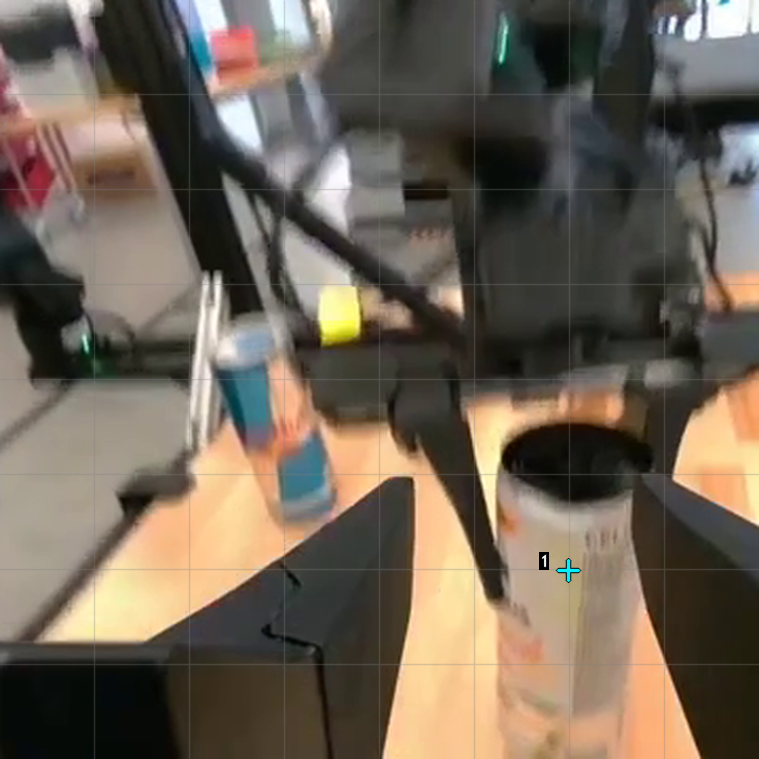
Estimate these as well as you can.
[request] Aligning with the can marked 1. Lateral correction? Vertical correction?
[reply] Right: 2.4 cm, down: 8.4 cm.
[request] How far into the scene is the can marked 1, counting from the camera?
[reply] 23.1 cm.
